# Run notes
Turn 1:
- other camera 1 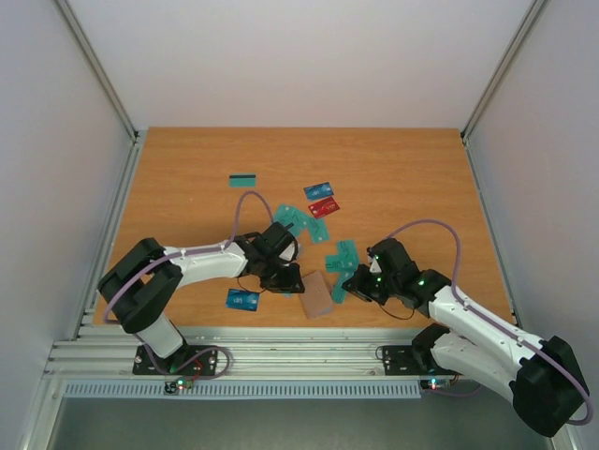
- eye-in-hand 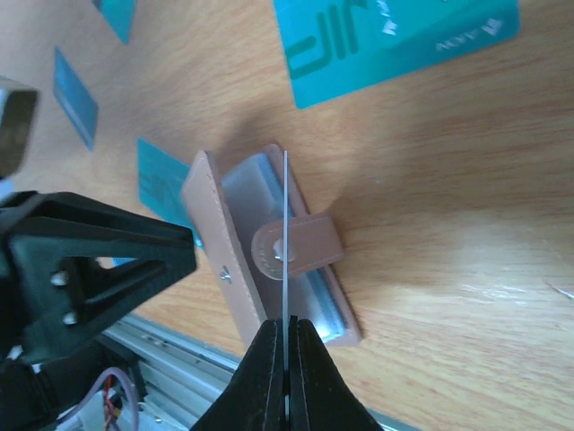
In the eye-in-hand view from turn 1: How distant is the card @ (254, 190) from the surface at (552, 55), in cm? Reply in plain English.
I'd say 12.3cm.
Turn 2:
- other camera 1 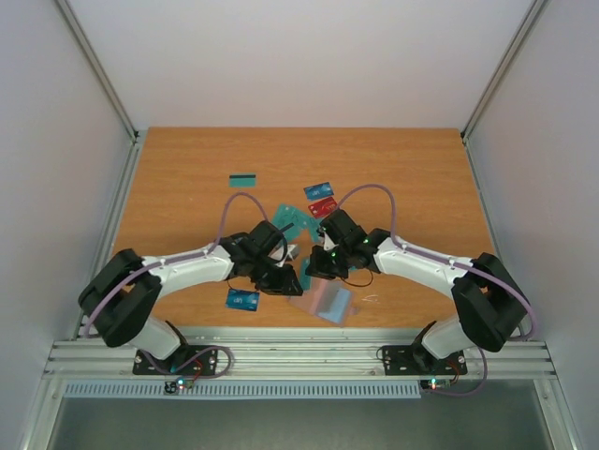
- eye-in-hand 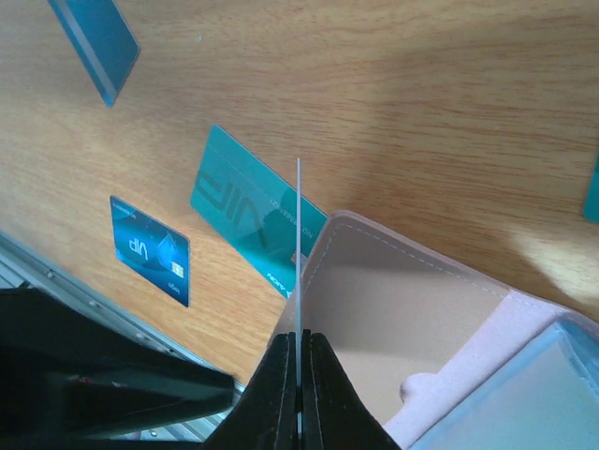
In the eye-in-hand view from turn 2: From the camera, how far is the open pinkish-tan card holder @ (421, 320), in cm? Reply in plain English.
Around 13.7cm.
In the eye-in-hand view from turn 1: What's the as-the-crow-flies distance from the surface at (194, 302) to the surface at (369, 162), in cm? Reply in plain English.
Best guess: 18.5cm.
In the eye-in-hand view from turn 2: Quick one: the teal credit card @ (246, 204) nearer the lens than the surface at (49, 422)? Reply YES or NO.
NO
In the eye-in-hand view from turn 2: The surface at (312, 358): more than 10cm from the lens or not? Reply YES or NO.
NO
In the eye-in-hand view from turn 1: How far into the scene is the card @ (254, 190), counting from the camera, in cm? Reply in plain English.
Maybe 17.5cm.
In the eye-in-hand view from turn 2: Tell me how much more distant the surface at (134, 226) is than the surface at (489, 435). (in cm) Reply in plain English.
12.6cm behind.
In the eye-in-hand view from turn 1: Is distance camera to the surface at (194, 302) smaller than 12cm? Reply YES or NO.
NO
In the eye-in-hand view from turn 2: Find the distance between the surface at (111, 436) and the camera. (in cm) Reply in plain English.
Maybe 12.4cm.
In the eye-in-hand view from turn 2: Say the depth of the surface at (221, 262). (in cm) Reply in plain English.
Estimated at 21.1cm.
